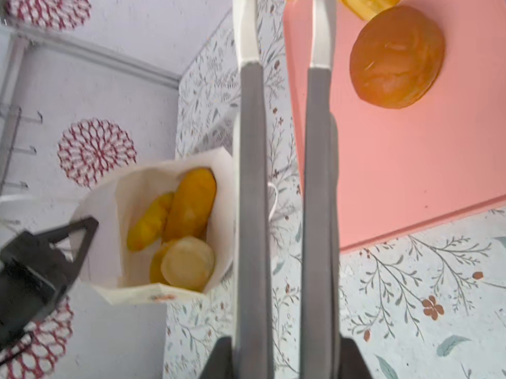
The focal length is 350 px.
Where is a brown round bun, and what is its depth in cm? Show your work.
Pixel: (397, 52)
Edge pixels: (357, 38), (436, 78)
Span in pixels = sqrt((436 - 357)**2 + (78 - 38)**2) = 89 px
Real span ~ 8.3 cm
Depth = focal length * real span / span in pixels = 350 * 8.3 / 89 = 32.6 cm
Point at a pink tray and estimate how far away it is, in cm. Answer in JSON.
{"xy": [460, 154], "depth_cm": 29.7}
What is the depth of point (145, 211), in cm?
53.7
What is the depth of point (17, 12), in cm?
78.2
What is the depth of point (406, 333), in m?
0.311
